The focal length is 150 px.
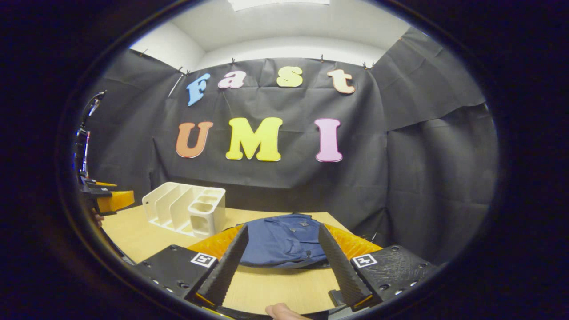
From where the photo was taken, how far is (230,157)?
0.89 m

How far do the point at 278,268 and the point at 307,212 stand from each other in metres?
0.63

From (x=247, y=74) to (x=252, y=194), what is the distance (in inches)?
42.55

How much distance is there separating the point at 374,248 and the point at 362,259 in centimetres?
2.7

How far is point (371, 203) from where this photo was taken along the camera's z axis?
0.79 m

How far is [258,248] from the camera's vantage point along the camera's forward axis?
0.35 metres

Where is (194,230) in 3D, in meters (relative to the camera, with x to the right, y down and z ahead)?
(-0.331, 0.246, 0.437)

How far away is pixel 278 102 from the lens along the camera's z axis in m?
0.90

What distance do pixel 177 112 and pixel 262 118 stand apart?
79.6cm

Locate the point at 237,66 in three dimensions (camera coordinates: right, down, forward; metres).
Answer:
(-0.399, -1.098, 0.936)

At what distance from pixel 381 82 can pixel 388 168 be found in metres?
0.75

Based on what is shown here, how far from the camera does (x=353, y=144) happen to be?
834 mm

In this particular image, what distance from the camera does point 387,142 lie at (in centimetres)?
74.9

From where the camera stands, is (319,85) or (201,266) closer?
(201,266)

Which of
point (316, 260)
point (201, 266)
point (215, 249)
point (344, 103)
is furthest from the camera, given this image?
point (344, 103)

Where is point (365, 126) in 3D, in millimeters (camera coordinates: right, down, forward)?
(558, -355, 814)

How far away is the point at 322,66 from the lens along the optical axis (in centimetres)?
89.5

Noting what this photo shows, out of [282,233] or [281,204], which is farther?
[281,204]

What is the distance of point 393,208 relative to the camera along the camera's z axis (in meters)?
0.67

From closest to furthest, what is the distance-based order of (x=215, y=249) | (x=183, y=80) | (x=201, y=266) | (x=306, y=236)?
1. (x=201, y=266)
2. (x=215, y=249)
3. (x=306, y=236)
4. (x=183, y=80)

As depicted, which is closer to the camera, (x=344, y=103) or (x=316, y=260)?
(x=316, y=260)

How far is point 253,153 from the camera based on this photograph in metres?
0.89

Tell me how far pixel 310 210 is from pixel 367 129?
2.327 feet
